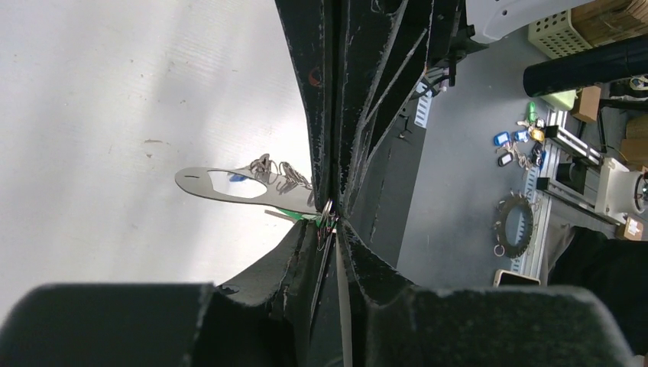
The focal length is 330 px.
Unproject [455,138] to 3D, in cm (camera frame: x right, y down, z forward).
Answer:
(23.4, -9.0, 61.1)

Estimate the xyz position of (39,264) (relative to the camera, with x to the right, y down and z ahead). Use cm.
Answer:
(-27.8, 7.5, 31.5)

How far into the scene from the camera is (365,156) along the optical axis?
143 millimetres

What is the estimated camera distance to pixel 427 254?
58.1 cm

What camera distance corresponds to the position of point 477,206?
648 millimetres

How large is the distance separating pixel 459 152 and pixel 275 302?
62.0 centimetres

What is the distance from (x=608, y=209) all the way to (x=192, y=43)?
103.8 centimetres

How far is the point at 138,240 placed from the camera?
357 mm

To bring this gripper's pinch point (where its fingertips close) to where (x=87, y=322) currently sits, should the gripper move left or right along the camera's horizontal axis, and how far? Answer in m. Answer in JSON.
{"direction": "left", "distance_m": 0.021}

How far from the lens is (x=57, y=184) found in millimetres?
320

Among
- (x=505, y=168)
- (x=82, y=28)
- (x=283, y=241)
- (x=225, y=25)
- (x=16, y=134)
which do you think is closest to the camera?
(x=283, y=241)

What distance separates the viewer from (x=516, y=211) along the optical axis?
712mm

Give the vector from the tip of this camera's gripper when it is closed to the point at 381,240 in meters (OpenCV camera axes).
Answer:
(0.086, 0.067, 0.376)

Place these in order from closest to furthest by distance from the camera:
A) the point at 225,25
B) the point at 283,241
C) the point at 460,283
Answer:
the point at 283,241, the point at 225,25, the point at 460,283

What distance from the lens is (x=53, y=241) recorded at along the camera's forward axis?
1.049 ft

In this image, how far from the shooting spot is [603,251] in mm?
909

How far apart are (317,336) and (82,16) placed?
471 millimetres

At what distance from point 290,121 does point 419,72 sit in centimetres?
30.9

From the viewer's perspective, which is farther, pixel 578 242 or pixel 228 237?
pixel 578 242

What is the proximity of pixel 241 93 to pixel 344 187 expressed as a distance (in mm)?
324

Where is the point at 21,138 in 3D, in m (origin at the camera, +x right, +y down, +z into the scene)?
(-0.287, -0.045, 0.306)

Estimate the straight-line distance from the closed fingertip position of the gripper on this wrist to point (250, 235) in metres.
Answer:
0.29

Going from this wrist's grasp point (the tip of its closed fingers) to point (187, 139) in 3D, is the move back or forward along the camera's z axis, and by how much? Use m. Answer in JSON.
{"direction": "forward", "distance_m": 0.230}

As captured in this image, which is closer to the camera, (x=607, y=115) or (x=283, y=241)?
(x=283, y=241)

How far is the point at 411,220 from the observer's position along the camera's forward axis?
560 mm

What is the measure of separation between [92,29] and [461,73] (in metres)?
0.57

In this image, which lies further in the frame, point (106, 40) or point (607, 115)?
point (607, 115)
